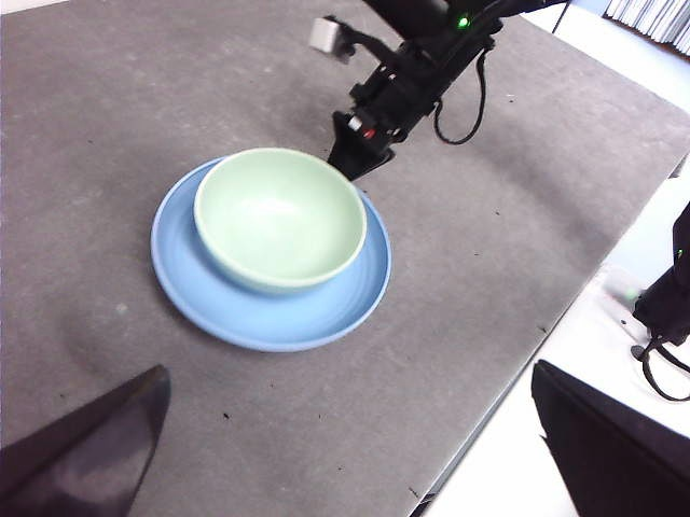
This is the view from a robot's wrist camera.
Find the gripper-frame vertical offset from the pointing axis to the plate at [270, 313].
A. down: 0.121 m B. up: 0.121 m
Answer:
A
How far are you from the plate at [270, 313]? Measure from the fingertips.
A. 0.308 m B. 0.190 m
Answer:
A
